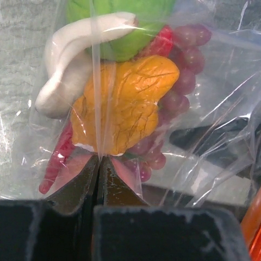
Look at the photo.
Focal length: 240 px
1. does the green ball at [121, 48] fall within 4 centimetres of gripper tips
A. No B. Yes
A.
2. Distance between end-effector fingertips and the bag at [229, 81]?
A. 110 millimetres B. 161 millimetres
B.
